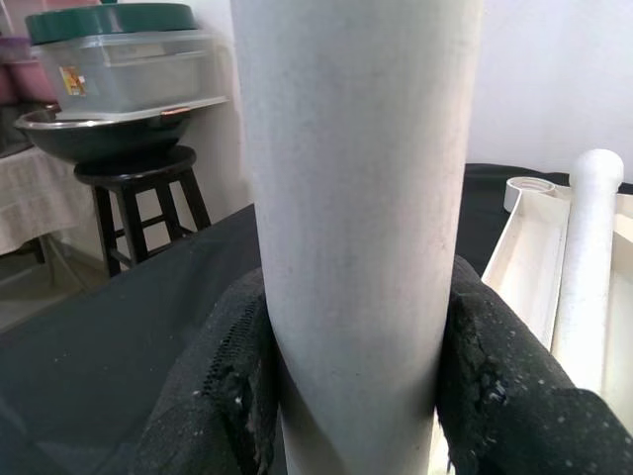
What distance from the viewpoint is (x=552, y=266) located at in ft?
1.17

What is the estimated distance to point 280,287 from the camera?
6.3 centimetres

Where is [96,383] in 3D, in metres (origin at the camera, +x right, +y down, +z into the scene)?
(-0.159, 0.106, 0.283)

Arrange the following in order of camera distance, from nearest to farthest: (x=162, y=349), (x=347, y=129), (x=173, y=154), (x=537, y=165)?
(x=347, y=129) → (x=162, y=349) → (x=537, y=165) → (x=173, y=154)

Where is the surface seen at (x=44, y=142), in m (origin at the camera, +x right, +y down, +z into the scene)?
(-0.561, -0.187, 0.807)

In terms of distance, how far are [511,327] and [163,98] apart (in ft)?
2.94

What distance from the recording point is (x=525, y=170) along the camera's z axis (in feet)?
2.01

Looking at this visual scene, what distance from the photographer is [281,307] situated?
0.213 feet

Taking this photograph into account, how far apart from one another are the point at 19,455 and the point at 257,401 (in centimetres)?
27.3

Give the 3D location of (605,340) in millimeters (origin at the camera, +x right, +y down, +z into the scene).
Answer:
(180, 67, 250)

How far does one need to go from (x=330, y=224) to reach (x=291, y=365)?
0.03 m

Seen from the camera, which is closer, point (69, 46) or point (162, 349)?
point (162, 349)

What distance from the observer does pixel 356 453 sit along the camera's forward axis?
7.2 centimetres

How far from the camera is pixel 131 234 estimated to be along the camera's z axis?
0.89m

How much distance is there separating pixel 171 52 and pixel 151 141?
187 millimetres

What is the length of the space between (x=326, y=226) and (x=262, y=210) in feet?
0.04

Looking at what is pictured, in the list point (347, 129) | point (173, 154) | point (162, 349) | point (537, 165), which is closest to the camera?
point (347, 129)

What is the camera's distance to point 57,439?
9.86 inches

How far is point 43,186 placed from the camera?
1.14 metres

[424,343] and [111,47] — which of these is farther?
[111,47]

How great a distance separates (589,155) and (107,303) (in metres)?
0.48

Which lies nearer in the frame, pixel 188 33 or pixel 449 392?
pixel 449 392

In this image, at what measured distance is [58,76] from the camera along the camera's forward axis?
2.792ft
